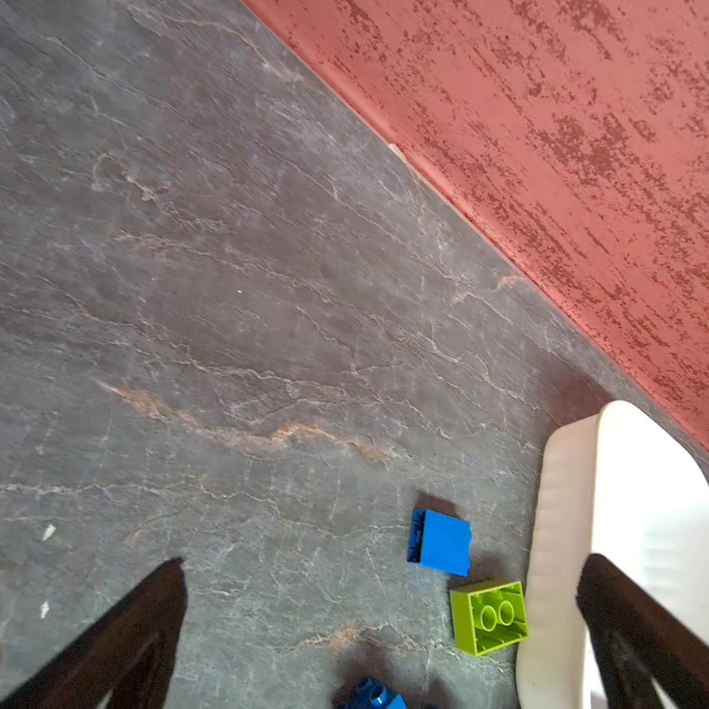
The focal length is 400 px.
Query: If the green brick at (488,607) were slid straight up to the top edge of the photo, would it still be in the right half?
Result: Yes
Query: If the gripper moved sideways into the solid blue brick at (441,535), which side of the gripper, left or right, would trail behind the contact, as the camera sees it?
Result: Left
